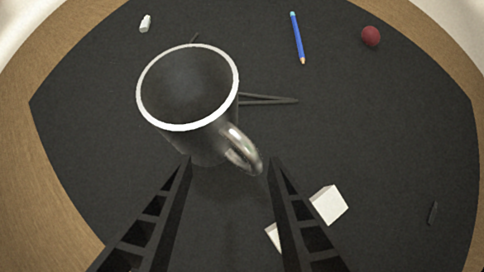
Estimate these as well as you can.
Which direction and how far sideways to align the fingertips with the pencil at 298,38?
Right: 4.2 inches.
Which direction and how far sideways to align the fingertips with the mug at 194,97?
Left: 1.5 inches.
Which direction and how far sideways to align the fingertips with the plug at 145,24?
Left: 6.5 inches.
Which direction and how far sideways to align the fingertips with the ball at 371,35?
Right: 10.1 inches.
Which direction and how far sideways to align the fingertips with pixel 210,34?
Left: 1.5 inches.
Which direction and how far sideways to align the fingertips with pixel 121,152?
Left: 5.4 inches.
